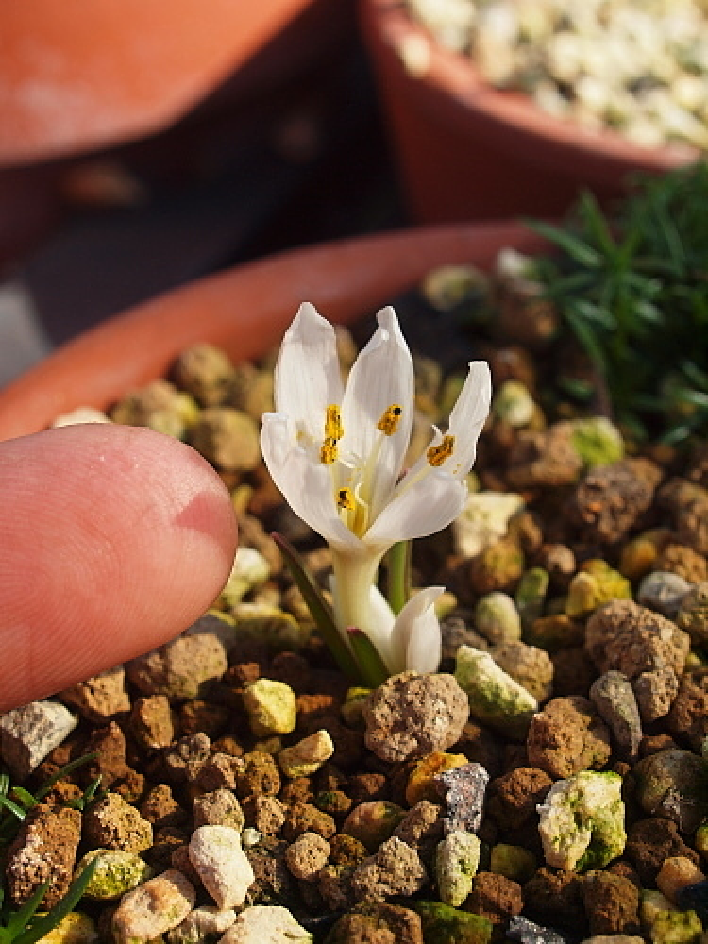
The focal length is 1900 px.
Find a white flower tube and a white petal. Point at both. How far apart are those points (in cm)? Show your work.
White flower tube: at (367, 469), depth ≈ 12.4 cm
White petal: at (374, 401), depth ≈ 12.5 cm
Offset across the image ≈ 0.4 cm
Depth offset = 12.5 - 12.4 = 0.1 cm
Distance = √(offset across the image² + depth offset²) = √(0.4² + 0.1²) = 0.4 cm
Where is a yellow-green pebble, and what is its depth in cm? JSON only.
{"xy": [429, 773], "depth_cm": 12.0}
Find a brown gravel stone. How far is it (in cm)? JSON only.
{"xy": [639, 652], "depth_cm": 12.5}
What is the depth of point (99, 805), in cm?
12.0
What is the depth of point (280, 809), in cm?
12.0
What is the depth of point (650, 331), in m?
0.16
